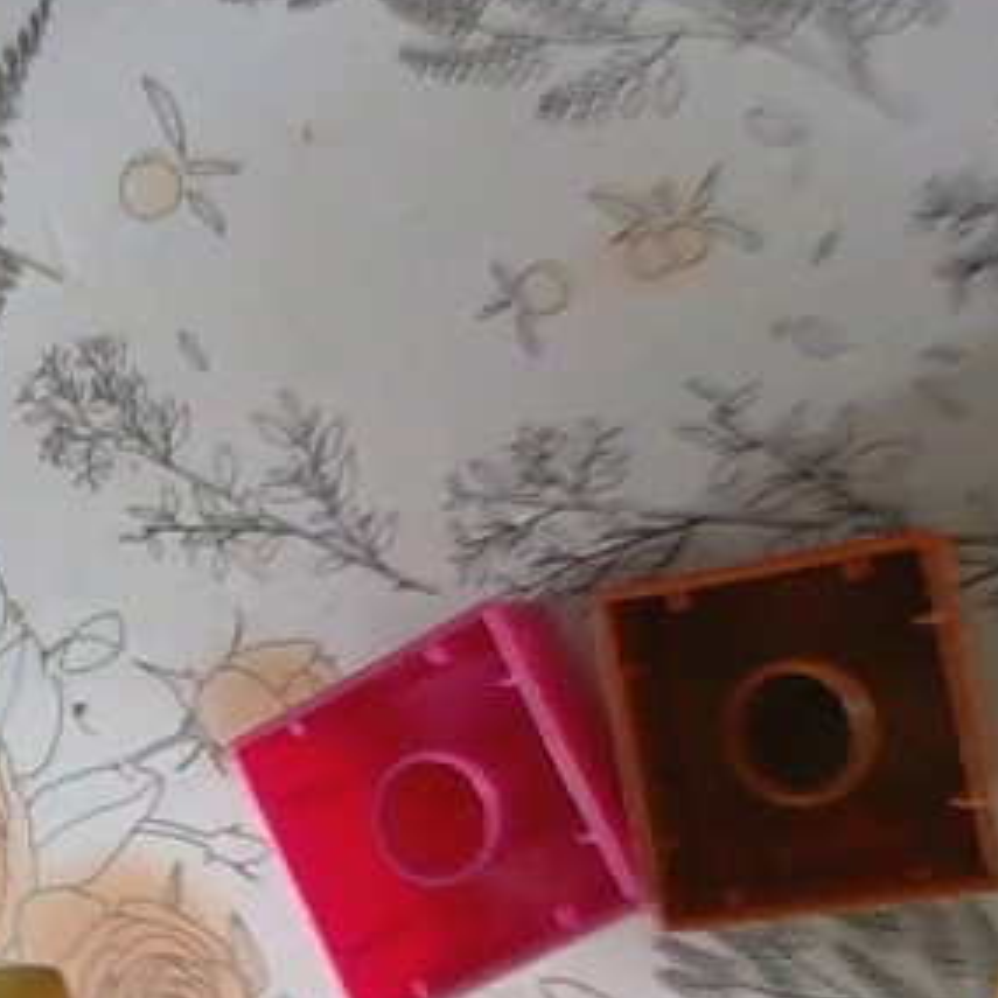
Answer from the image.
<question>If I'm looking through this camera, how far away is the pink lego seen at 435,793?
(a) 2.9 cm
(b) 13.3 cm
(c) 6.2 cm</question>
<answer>(b) 13.3 cm</answer>
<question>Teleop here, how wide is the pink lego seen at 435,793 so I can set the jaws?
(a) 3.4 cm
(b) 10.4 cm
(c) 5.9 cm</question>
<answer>(a) 3.4 cm</answer>
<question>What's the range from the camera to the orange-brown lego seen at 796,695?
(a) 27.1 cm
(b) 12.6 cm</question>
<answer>(b) 12.6 cm</answer>
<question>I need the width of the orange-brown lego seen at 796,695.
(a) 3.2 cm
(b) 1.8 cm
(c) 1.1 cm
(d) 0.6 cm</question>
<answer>(a) 3.2 cm</answer>
